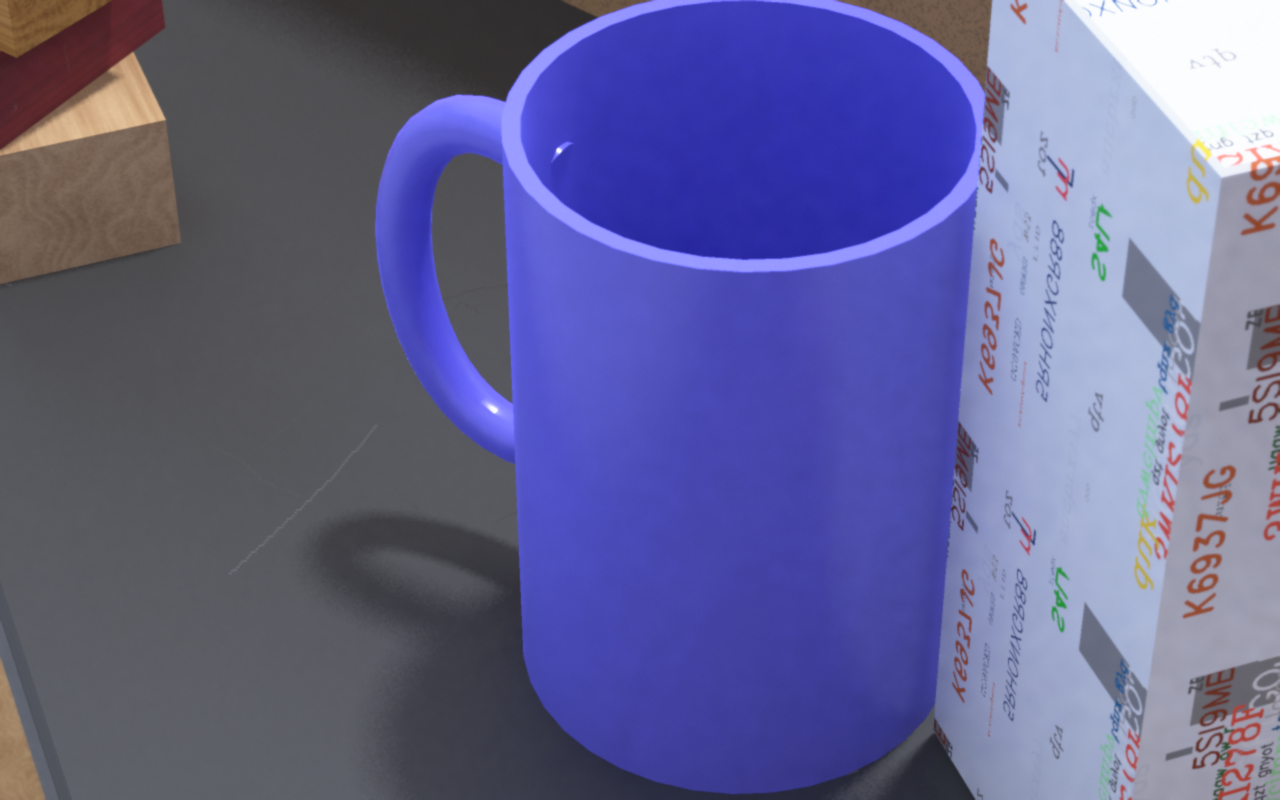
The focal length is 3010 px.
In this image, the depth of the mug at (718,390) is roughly 462 millimeters.
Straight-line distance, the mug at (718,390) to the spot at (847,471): 28 millimeters.
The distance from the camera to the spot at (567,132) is 504 millimeters.
